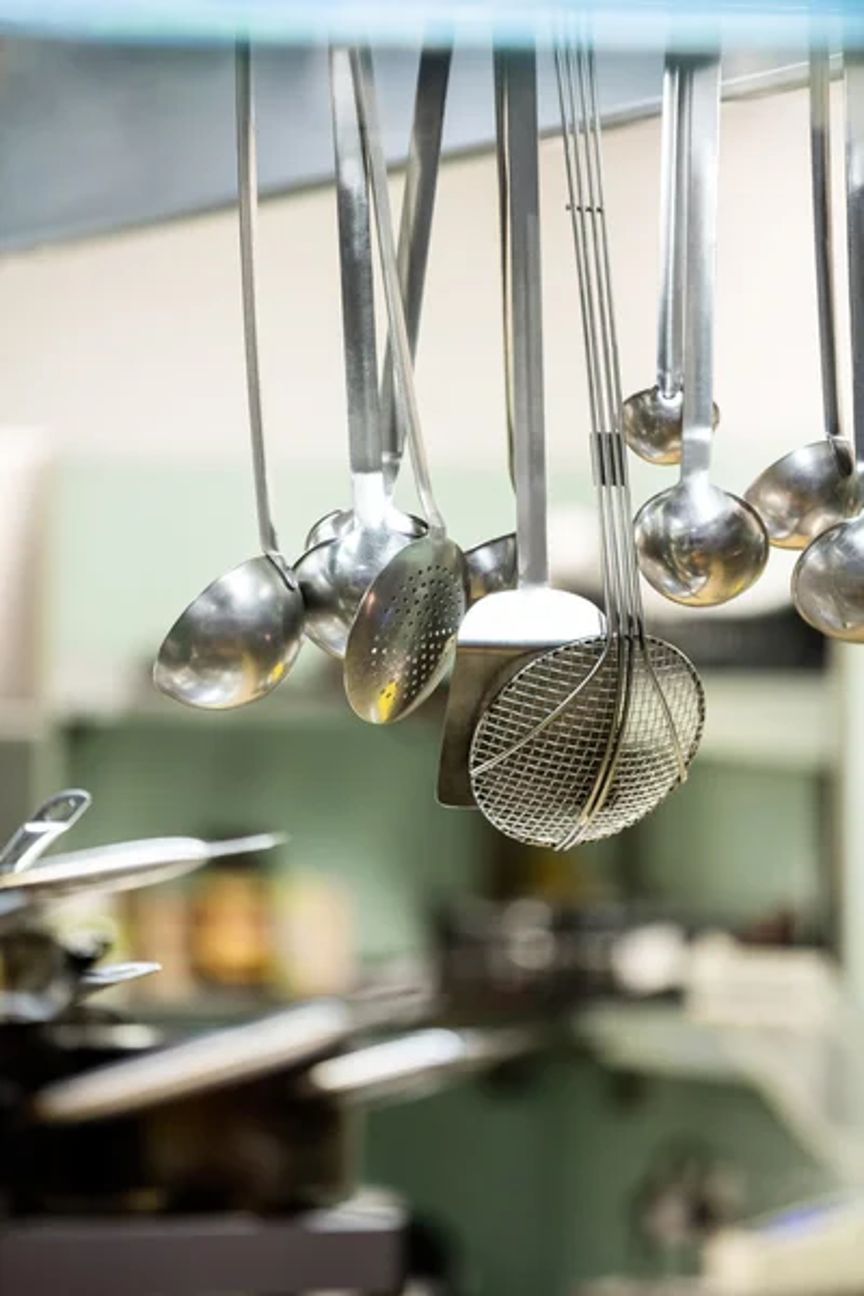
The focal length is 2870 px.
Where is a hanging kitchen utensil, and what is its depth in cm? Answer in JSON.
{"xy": [621, 677], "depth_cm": 147.4}
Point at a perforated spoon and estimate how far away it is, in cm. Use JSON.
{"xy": [430, 562], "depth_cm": 152.4}
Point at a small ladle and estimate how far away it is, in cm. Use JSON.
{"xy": [258, 588], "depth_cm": 158.8}
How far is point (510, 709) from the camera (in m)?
1.479
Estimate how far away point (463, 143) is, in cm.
164.5
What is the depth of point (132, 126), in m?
1.695
